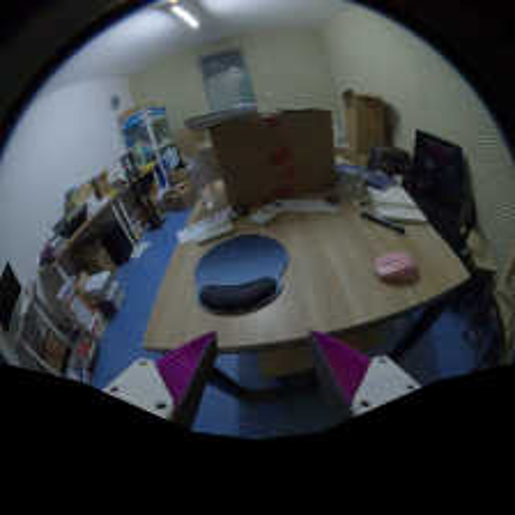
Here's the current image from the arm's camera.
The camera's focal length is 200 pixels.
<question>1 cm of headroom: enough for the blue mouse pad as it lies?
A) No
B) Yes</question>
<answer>A</answer>
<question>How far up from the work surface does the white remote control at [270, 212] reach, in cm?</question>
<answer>1.7 cm</answer>
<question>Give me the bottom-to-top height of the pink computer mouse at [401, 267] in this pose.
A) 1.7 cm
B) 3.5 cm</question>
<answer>B</answer>
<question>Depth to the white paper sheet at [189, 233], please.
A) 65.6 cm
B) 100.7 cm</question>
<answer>A</answer>
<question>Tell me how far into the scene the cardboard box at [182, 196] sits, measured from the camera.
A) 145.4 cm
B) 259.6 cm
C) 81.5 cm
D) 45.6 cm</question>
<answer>B</answer>
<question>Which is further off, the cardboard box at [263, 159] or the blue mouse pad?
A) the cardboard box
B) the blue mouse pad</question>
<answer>A</answer>
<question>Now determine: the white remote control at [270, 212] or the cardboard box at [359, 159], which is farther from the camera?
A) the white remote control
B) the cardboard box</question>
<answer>B</answer>
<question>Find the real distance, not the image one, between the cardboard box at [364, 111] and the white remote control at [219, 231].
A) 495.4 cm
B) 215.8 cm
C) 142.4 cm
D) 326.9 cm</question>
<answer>B</answer>
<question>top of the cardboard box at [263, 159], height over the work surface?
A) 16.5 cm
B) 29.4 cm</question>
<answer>B</answer>
